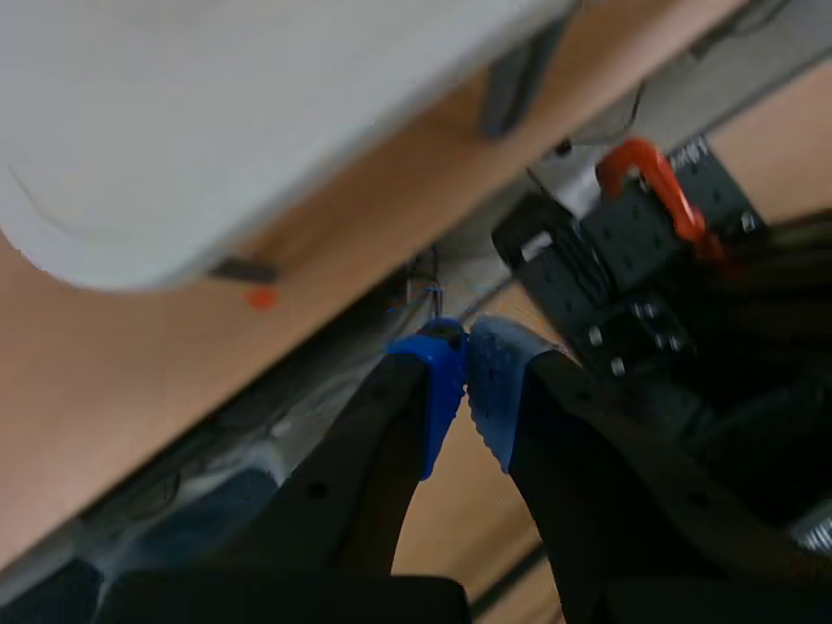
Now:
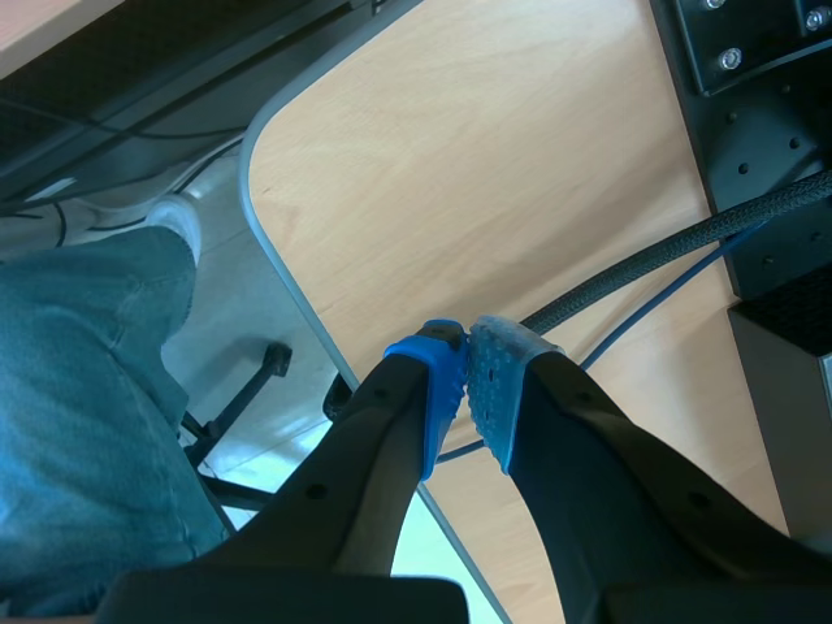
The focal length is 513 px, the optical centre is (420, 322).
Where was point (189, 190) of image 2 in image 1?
[276, 430]
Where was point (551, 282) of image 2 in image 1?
hidden
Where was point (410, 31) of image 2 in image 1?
hidden
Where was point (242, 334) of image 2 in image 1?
hidden
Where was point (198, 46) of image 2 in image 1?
[292, 365]
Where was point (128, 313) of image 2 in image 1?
hidden
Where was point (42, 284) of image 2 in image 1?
[178, 537]
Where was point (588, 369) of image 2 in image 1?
hidden
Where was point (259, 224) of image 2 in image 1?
hidden
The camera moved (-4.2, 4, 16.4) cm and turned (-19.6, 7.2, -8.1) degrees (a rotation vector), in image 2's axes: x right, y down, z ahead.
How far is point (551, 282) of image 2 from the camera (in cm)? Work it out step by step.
Match in image 1: hidden, so can't triangulate
Estimated depth ≈ 30.6 cm
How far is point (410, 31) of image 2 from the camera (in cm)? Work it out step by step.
Match in image 1: hidden, so can't triangulate
Estimated depth ≈ 25.3 cm
